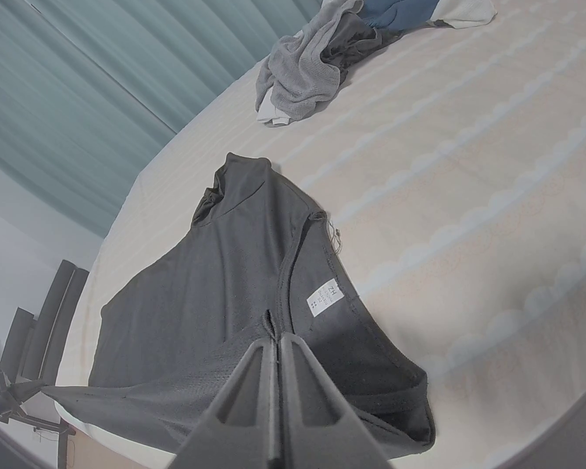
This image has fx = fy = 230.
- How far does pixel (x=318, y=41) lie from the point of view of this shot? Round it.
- ~0.32 m.
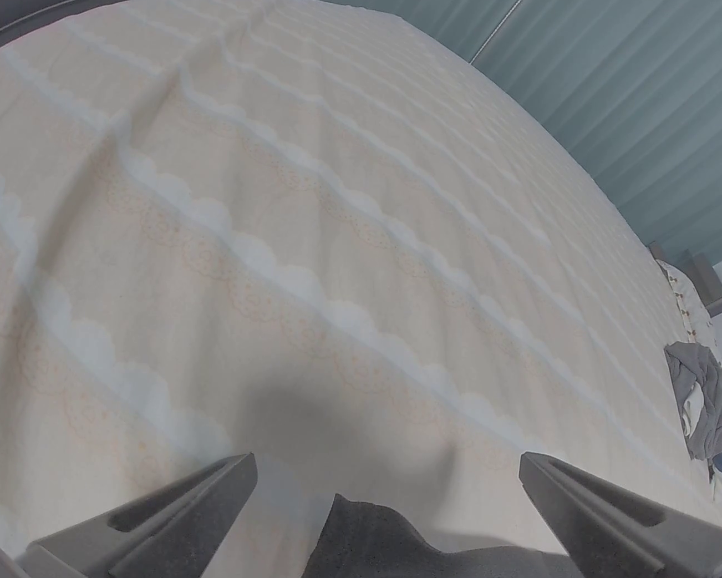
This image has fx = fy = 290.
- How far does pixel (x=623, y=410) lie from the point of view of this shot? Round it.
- ~0.21 m.
